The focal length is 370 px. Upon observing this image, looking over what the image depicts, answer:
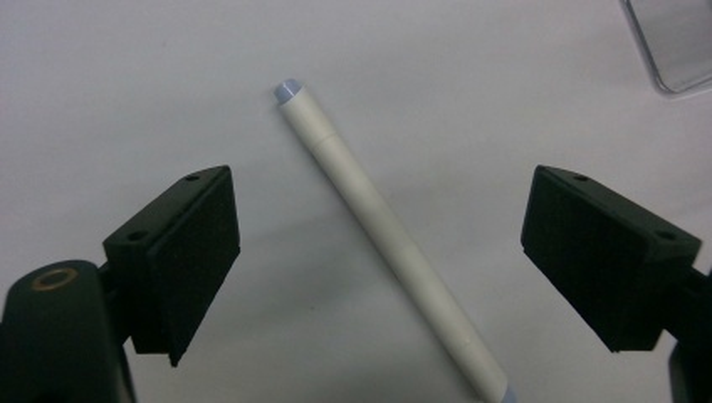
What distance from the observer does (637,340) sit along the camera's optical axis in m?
0.075

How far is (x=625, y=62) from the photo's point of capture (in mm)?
166

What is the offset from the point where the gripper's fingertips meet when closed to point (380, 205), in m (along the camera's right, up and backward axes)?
(0.005, -0.006, -0.035)

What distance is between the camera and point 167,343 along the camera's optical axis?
71 mm

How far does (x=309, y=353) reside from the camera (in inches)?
5.60

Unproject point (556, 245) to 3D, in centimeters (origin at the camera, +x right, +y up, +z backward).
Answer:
(5.2, -1.1, -9.4)

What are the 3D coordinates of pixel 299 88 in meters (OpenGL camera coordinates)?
(-0.023, 0.046, -0.146)

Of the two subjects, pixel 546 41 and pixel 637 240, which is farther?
pixel 546 41

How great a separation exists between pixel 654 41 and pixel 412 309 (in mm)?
167

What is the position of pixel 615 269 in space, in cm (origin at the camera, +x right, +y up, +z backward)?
(5.4, -1.4, -7.5)

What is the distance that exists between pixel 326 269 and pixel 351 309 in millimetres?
19

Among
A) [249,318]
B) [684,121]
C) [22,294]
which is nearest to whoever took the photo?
[22,294]

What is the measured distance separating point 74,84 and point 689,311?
20.9 cm

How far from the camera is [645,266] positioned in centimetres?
6.9

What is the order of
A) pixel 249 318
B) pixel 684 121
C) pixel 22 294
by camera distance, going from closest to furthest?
pixel 22 294 → pixel 249 318 → pixel 684 121

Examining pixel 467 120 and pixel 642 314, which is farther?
pixel 467 120

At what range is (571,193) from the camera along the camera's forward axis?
0.285 ft

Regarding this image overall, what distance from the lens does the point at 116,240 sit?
0.066m

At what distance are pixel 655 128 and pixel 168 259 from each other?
0.200m

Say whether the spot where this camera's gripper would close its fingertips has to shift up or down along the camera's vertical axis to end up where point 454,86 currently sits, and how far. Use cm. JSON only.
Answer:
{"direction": "up", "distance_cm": 4.6}

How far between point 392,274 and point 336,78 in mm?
87

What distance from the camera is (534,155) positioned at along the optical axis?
0.520 ft

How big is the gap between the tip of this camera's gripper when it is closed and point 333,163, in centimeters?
4.0

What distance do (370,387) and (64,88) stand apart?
175 mm

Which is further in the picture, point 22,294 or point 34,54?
point 34,54

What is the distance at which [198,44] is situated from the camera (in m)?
0.156

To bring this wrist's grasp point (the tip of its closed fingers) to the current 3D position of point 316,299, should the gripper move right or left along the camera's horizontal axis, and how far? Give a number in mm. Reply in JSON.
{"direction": "left", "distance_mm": 20}
